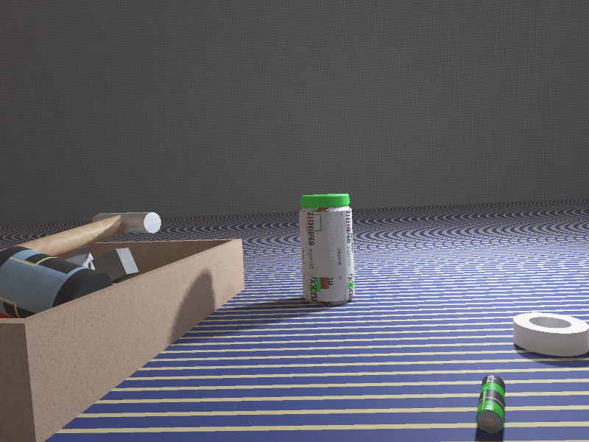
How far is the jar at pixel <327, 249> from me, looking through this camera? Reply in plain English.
It's 52.0 centimeters away.

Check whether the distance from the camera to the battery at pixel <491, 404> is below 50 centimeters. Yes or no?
yes

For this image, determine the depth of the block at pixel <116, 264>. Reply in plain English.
The block at pixel <116, 264> sits about 56.4 centimeters away.

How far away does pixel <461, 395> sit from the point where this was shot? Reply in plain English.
Maybe 29.2 centimeters.

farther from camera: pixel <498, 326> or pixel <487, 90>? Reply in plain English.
Looks like pixel <487, 90>.

